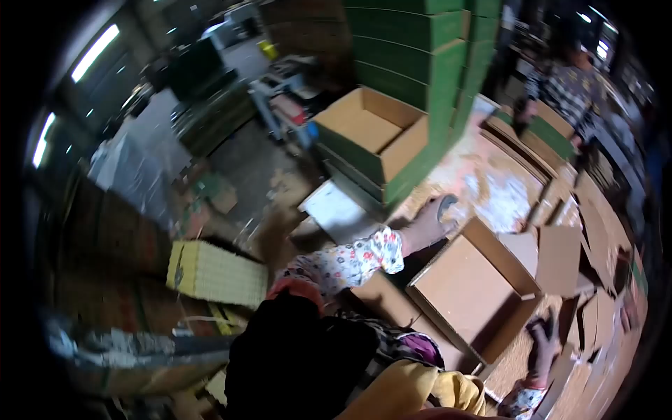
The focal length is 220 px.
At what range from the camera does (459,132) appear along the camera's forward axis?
2.438ft

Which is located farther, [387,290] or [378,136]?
[378,136]

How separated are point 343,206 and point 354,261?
441 millimetres

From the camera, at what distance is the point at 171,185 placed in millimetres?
1776

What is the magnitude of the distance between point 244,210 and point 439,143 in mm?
1562

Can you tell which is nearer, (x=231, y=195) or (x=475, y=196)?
(x=475, y=196)

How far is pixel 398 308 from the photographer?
1.644 feet

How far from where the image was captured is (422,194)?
0.74 m

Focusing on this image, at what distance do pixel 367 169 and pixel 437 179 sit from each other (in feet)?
1.39

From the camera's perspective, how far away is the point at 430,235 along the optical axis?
0.34m

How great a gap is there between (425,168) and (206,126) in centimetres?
205.1

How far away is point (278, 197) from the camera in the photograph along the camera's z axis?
169.4 cm

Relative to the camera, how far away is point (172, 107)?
1.90m

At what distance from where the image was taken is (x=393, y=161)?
0.46 m

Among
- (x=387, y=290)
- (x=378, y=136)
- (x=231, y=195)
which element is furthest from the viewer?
(x=231, y=195)

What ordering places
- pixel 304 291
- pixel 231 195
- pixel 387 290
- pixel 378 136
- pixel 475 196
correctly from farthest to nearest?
pixel 231 195 → pixel 475 196 → pixel 378 136 → pixel 387 290 → pixel 304 291

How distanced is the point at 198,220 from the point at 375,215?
1157mm

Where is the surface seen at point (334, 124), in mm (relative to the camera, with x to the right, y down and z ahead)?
(-7, -240, 575)

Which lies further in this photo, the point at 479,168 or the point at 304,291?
the point at 479,168

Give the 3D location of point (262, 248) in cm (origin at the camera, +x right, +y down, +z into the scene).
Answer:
(-51.1, 26.6, 142.1)

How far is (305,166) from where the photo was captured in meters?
1.61

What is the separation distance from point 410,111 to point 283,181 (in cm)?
133.6

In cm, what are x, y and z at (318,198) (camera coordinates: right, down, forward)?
(-6.8, -4.4, 82.2)
